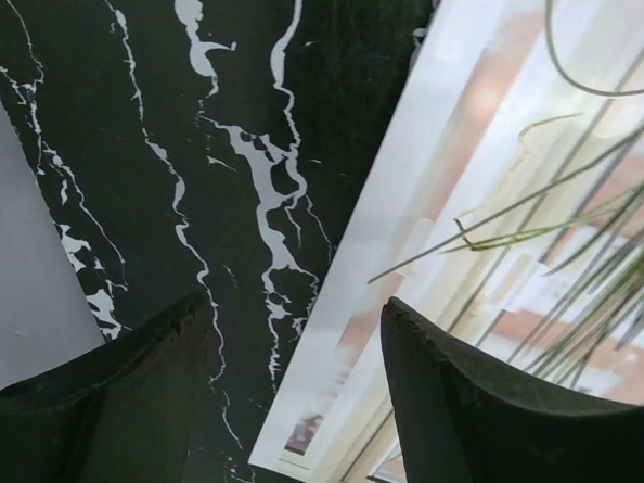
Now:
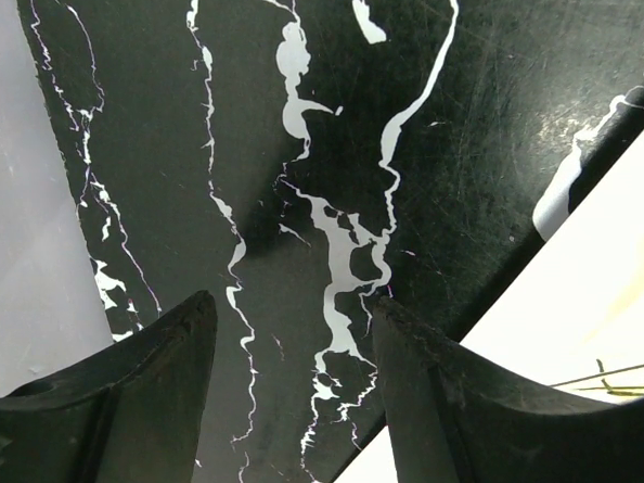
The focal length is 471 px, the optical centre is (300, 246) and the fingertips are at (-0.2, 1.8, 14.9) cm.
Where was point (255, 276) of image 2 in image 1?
[197, 210]
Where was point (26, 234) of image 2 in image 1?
out of view
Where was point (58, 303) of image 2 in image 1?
[31, 269]
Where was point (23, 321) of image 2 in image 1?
[2, 285]
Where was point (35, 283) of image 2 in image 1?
[9, 254]
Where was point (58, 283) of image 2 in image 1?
[29, 253]
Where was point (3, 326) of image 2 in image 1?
out of view
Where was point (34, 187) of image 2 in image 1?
out of view
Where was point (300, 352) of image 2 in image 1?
[249, 275]
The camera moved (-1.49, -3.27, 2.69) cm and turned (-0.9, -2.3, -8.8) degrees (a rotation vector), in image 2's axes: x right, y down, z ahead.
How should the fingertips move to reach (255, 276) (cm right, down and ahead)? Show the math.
In image 1: (197, 210)
Lens distortion: small
With the camera's turn undone = (197, 210) rotated by (0.9, 2.3, 8.8) degrees = (224, 189)
Disparity in y = 189 − 276 = -87 px
Pixels from centre = 189 − 246 = -57 px
Depth = (focal length × move down − pixels from centre × move ahead) ÷ disparity = (471 × (-3.27) − (-57) × 2.69) ÷ (-87) = (-1540.17 − (-153.33)) ÷ (-87) = -1386.84 ÷ (-87) = 15.9 cm
Right of the camera = (x − centre x) × depth ÷ focal length = (255 − 300) × 15.9 ÷ 471 = -1.5 cm
Down from the camera = (y − centre y) × depth ÷ focal length = (276 − 246) × 15.9 ÷ 471 = 1.0 cm
From the fingertips = (right, down, depth) − fingertips = (-1.5, 1.0, 15.9) − (-0.2, 1.8, 14.9) = (-1.3, -0.8, 1.0) cm
Between the fingers? maybe
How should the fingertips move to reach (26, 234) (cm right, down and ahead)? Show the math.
In image 1: out of view, so can't triangulate
Estimated depth ≈ 15.9 cm
Right of the camera ≈ -9.4 cm
Down from the camera ≈ -0.4 cm
From the fingertips = (right, down, depth) − fingertips = (-9.4, -0.4, 15.9) − (-0.2, 1.8, 14.9) = (-9.2, -2.2, 1.0) cm
Between the fingers? no
